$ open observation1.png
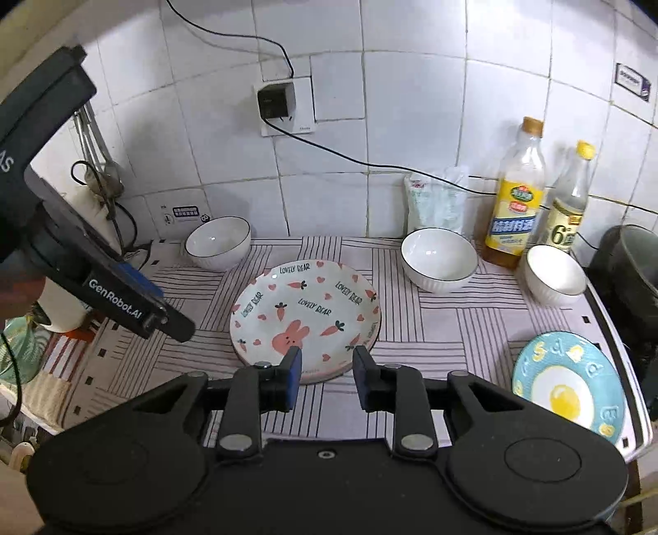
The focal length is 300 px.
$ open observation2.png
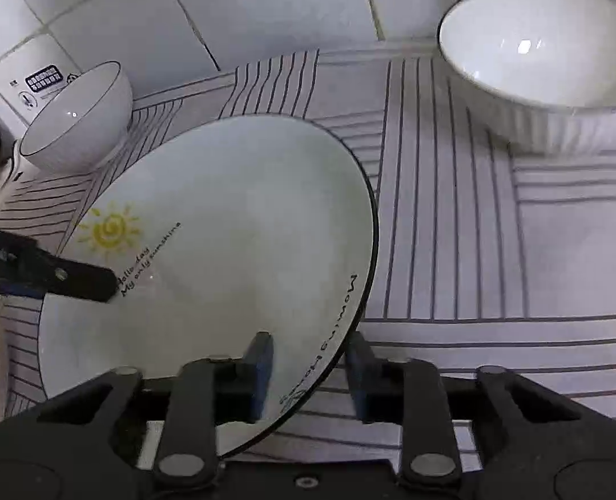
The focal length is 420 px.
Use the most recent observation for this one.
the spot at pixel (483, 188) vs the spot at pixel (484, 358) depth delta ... 0.039 meters
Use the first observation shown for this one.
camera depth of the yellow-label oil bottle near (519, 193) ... 0.377 meters
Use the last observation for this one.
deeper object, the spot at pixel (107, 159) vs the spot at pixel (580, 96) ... the spot at pixel (107, 159)
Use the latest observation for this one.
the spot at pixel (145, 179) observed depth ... 0.239 meters
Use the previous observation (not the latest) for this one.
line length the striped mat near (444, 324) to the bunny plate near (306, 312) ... 0.201 meters
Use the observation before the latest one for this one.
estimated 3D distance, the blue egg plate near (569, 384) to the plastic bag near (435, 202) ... 0.350 meters
